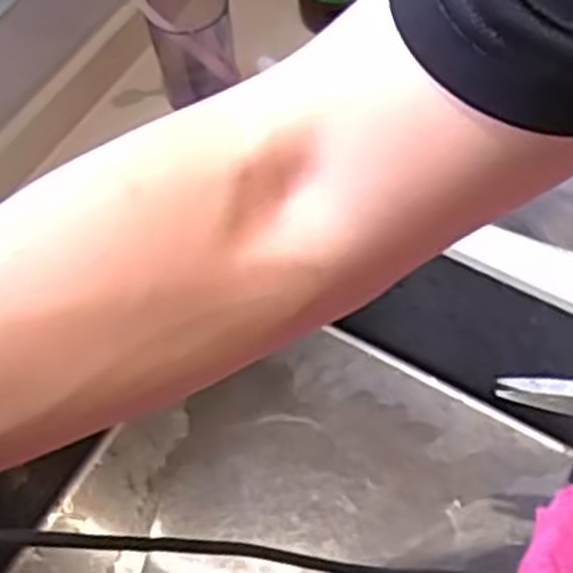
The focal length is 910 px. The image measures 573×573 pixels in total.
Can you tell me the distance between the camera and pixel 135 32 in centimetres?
76.4

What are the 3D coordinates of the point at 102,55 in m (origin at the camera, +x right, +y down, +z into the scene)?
(-0.155, -0.195, 0.749)

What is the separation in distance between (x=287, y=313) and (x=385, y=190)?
61 millimetres

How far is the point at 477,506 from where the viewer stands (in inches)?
31.83

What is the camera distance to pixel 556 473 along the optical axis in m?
0.821

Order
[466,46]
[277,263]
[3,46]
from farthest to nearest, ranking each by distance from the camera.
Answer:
[3,46] → [277,263] → [466,46]

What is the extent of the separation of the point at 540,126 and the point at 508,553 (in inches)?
24.99

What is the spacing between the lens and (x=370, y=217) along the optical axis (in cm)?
26.0

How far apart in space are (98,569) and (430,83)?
0.681m

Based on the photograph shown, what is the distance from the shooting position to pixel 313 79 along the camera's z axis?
10.31 inches

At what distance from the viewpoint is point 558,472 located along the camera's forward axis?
0.822 meters

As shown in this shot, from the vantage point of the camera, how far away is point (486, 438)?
2.749 feet

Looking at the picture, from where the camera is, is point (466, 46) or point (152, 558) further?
point (152, 558)

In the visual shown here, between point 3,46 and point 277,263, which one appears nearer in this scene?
point 277,263

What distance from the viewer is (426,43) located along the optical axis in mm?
222

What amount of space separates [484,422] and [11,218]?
62.9 centimetres

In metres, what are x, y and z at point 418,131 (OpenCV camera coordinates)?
(0.034, -0.040, 0.234)

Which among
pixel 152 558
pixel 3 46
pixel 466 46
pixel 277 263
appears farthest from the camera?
pixel 152 558

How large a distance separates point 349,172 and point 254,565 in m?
0.621

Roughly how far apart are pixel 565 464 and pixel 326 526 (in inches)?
8.58

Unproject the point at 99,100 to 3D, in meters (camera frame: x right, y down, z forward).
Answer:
(-0.160, -0.159, 0.766)

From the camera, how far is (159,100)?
0.777 metres
